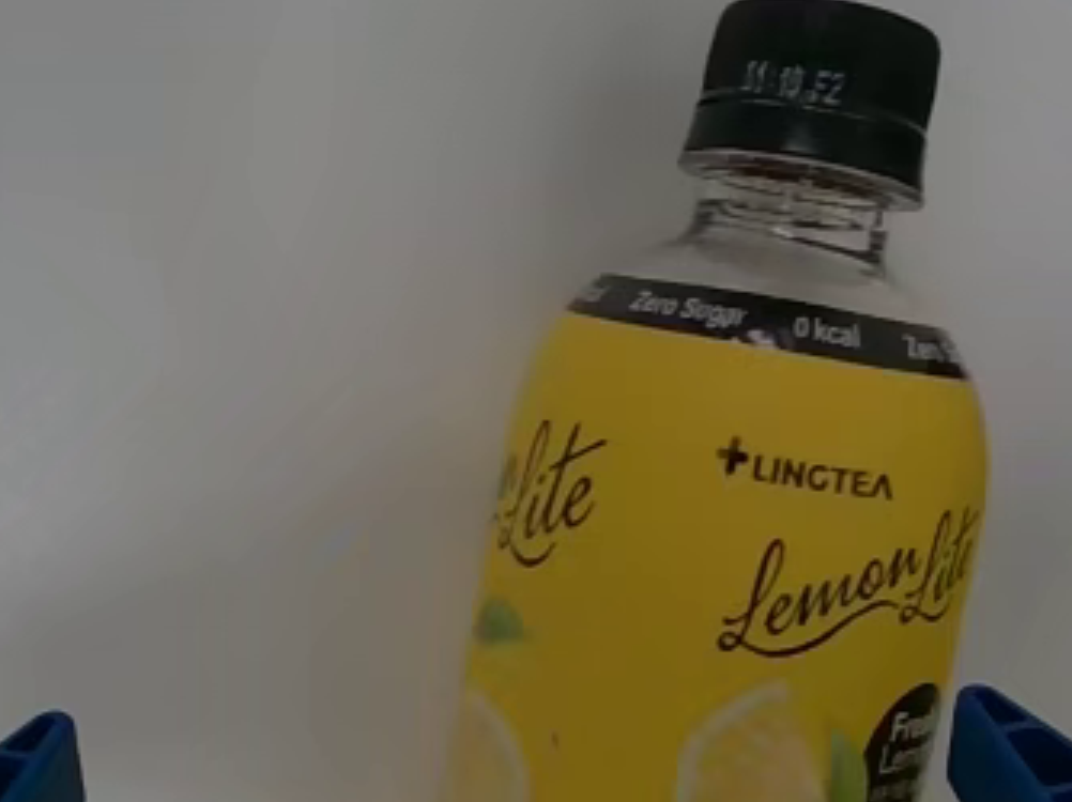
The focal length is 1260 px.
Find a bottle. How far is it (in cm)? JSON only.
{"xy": [730, 566], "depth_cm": 14.0}
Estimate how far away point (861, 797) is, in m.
0.146
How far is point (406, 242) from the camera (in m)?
0.188
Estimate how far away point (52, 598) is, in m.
0.180
